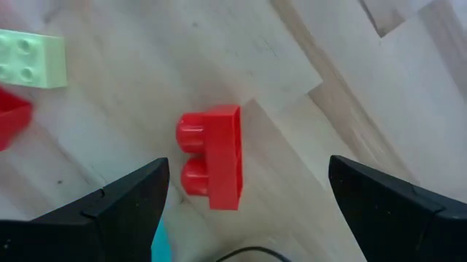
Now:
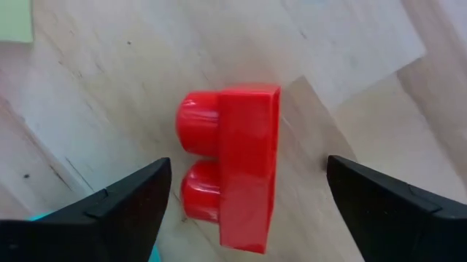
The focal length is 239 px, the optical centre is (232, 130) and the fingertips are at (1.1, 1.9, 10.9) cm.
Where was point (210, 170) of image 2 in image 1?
[199, 163]
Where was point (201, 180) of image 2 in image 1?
[194, 170]
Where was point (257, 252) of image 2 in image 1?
[233, 212]
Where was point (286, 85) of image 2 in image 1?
[243, 104]
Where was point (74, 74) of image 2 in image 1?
[99, 104]
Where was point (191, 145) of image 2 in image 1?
[187, 149]
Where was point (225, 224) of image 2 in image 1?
[211, 196]
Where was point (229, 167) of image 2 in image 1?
[212, 160]
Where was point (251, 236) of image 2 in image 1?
[228, 202]
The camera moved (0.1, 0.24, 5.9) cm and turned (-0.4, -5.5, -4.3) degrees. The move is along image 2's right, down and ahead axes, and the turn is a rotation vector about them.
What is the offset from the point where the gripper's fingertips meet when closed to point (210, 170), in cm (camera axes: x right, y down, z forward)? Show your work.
Match in image 1: (199, 163)
Lens distortion: small
Corrected for the turn = (199, 163) rotated by (0.4, 5.5, 4.3) degrees = (220, 159)
Disparity in y = 159 - 170 = -11 px
Pixels from centre = 159 - 130 = 29 px
Depth = (focal length * move down - pixels from centre * move ahead) / disparity = (239 * 0.24 - 29 * 5.9) / (-11) = (57.36 - 171.1) / (-11) = -113.74 / (-11) = 10.3 cm
Right of the camera = (x - centre x) * depth / focal length = (210 - 232) * 10.3 / 239 = -0.9 cm
Down from the camera = (y - centre y) * depth / focal length = (170 - 130) * 10.3 / 239 = 1.7 cm
From the fingertips = (right, down, depth) - fingertips = (-0.9, 1.7, 10.3) - (1.1, 1.9, 10.9) = (-2.0, -0.2, -0.6) cm
Between the fingers? maybe
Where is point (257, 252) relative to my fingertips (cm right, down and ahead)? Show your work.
Match in image 1: (233, 212)
Lens distortion: small
Corrected for the turn = (233, 212) rotated by (0.4, 5.5, 4.3) degrees = (250, 211)
Disparity in y = 211 - 252 = -41 px
Pixels from centre = 211 - 130 = 81 px
Depth = (focal length * move down - pixels from centre * move ahead) / disparity = (239 * 0.24 - 81 * 5.9) / (-41) = (57.36 - 477.9) / (-41) = -420.54 / (-41) = 10.3 cm
Right of the camera = (x - centre x) * depth / focal length = (257 - 232) * 10.3 / 239 = 1.1 cm
Down from the camera = (y - centre y) * depth / focal length = (252 - 130) * 10.3 / 239 = 5.3 cm
From the fingertips = (right, down, depth) - fingertips = (1.1, 5.3, 10.3) - (1.1, 1.9, 10.9) = (0.0, 3.4, -0.6) cm
Between the fingers? no
